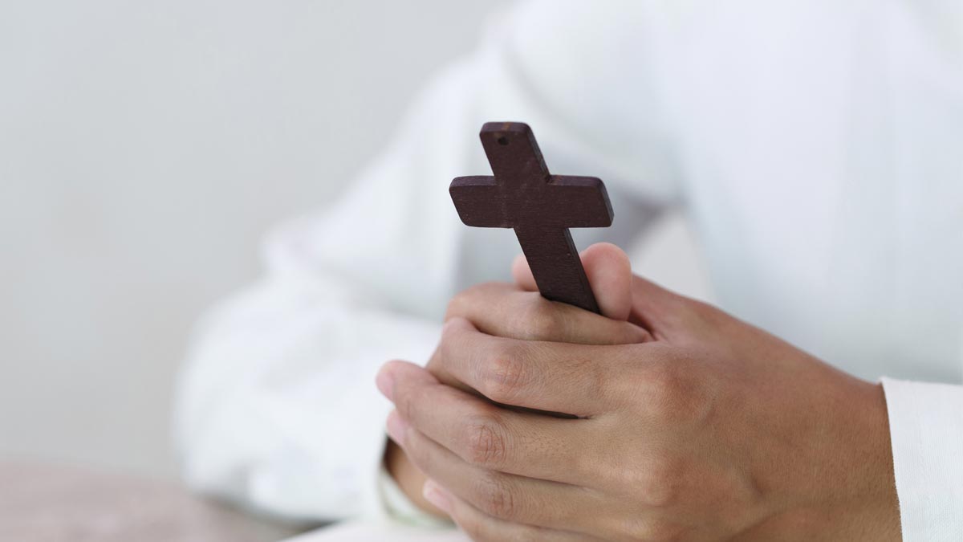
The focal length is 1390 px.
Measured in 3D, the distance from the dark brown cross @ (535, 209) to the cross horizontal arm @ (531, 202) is 0.3 cm.
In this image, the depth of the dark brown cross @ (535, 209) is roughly 44.6 cm.
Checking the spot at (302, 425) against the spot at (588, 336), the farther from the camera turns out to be the spot at (302, 425).
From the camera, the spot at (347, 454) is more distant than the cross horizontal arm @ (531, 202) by 18.4 cm.
